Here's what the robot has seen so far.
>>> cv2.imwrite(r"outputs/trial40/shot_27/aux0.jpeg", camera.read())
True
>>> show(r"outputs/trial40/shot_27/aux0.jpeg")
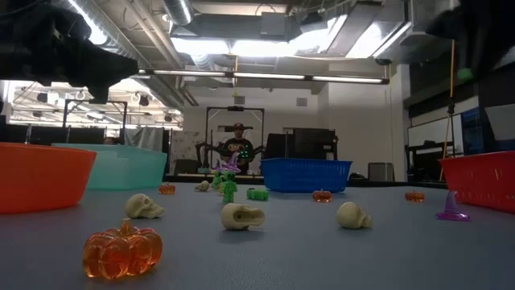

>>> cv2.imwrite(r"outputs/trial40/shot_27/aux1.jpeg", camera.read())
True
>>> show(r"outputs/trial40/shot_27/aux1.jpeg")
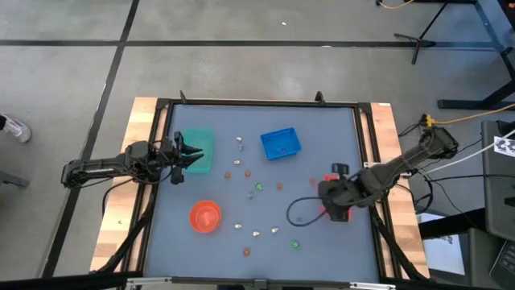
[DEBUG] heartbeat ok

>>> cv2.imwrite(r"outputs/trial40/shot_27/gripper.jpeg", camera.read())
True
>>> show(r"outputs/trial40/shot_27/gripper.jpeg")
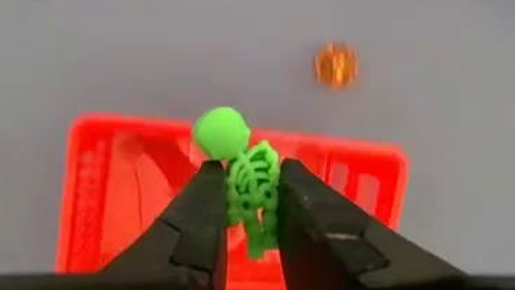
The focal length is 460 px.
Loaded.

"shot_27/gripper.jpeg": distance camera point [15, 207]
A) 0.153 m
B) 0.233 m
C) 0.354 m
B)
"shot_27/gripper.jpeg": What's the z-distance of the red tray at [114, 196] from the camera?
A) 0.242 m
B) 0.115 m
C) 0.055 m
A)
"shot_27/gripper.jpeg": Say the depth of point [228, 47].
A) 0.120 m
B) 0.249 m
B)
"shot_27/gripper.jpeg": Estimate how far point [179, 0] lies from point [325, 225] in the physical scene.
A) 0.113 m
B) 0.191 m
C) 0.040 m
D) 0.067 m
B)
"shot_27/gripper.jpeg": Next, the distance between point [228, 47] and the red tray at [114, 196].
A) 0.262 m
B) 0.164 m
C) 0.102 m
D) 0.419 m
C)
